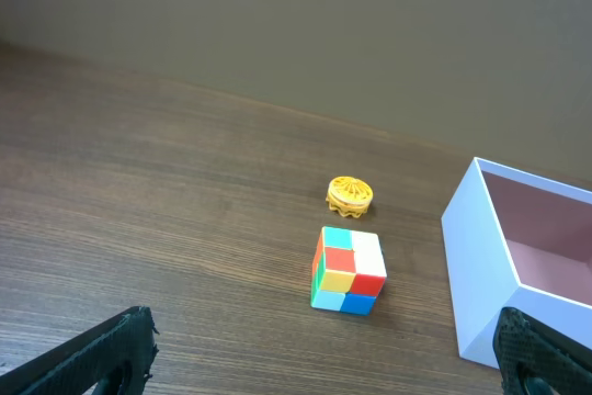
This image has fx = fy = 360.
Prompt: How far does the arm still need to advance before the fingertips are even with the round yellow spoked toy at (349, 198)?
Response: Approximately 284mm.

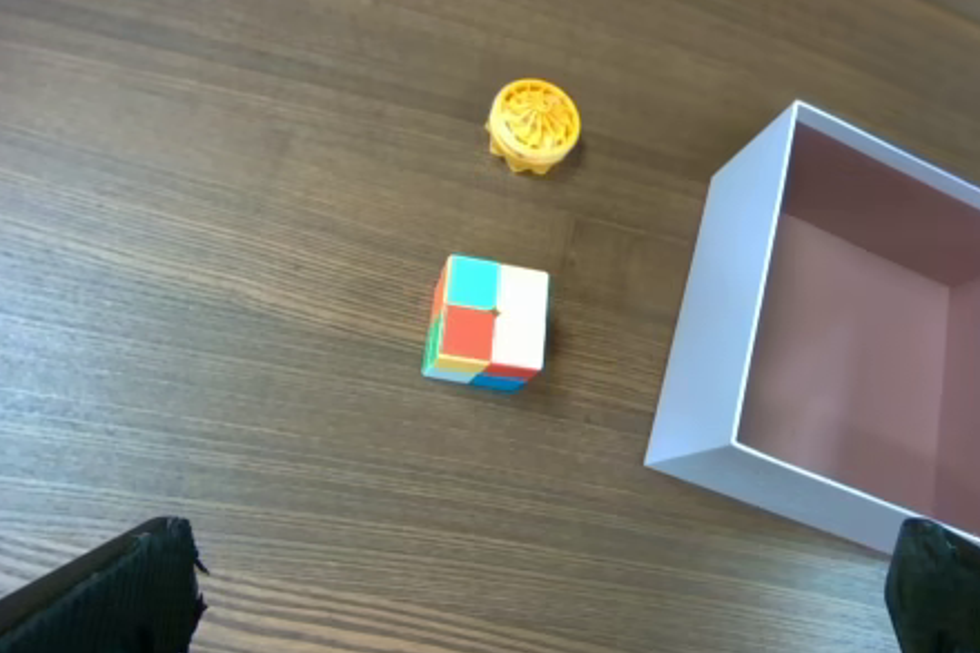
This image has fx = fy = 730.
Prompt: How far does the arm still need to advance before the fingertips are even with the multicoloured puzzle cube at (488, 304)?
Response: Approximately 232mm.

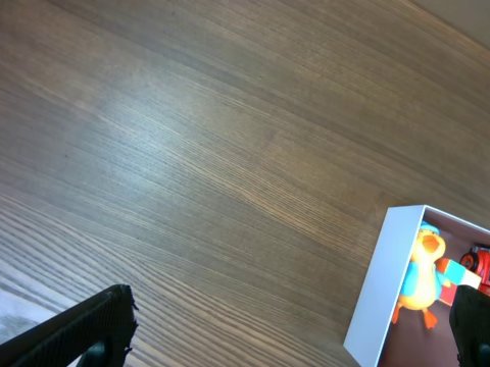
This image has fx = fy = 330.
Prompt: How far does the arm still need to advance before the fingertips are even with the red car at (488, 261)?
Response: Approximately 259mm.

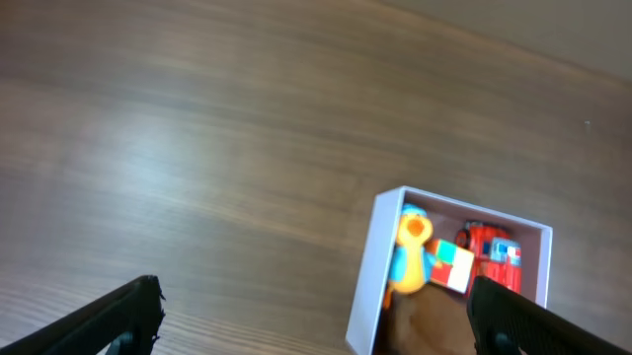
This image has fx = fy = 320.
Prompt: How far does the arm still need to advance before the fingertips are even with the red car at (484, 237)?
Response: Approximately 257mm.

